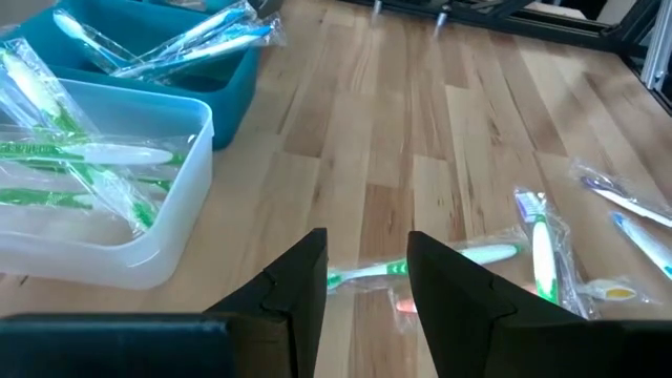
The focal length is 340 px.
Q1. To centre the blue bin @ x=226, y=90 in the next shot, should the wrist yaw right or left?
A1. left

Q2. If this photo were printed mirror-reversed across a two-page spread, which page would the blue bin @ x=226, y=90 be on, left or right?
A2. right

